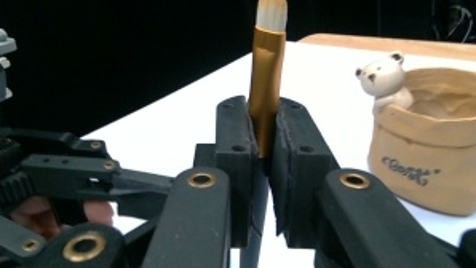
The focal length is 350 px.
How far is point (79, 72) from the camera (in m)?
1.075
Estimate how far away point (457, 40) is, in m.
1.703
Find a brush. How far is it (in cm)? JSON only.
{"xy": [267, 72], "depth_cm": 9.4}
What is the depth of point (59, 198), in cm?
17.6
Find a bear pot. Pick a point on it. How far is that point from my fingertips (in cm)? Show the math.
Where the fingertips would meet: pixel (255, 133), depth ≈ 11.2 cm
Bear pot: pixel (441, 147), depth ≈ 20.4 cm
Ahead = object depth - fingertip depth = 20.4 - 11.2 = 9.2 cm
Right of the fingertips ≈ 11.8 cm
Down from the fingertips ≈ 1.4 cm
Distance = sqrt(ahead^2 + right^2 + down^2) = sqrt(9.2^2 + 11.8^2 + 1.4^2) = 15.0 cm
